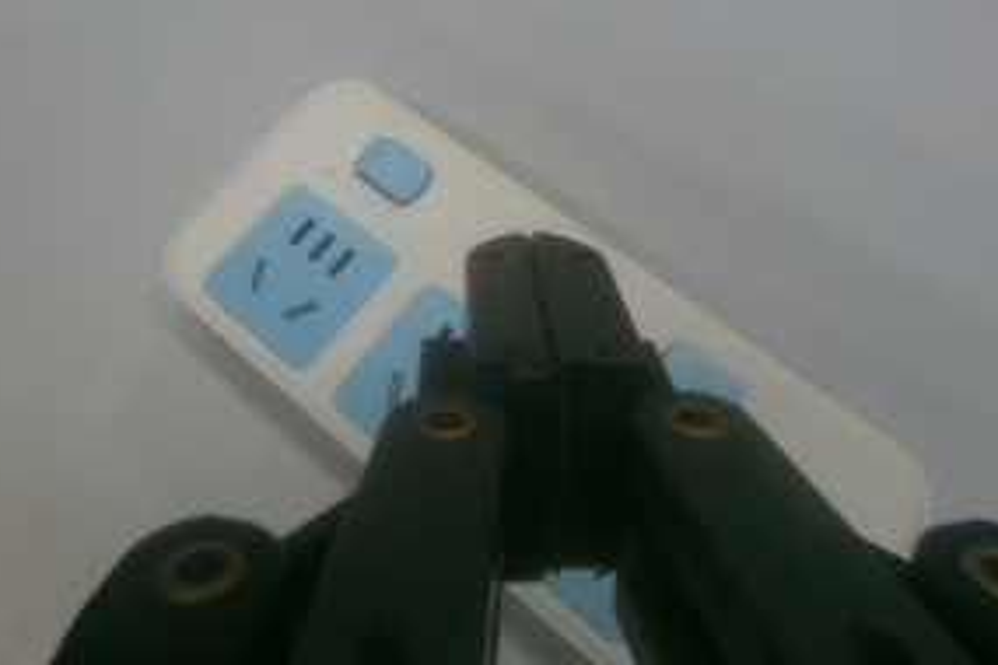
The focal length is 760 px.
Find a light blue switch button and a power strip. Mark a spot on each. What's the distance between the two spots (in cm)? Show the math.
Light blue switch button: at (393, 166), depth ≈ 18.2 cm
Power strip: at (320, 250), depth ≈ 17.7 cm
Difference across the image ≈ 2.6 cm
Depth difference = 18.2 − 17.7 = 0.5 cm
Straight-line distance = √(difference across the image² + depth difference²) = √(2.6² + 0.5²) = 2.6 cm
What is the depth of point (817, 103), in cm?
22.8
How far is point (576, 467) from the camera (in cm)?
8.1
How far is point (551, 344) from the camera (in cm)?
8.6
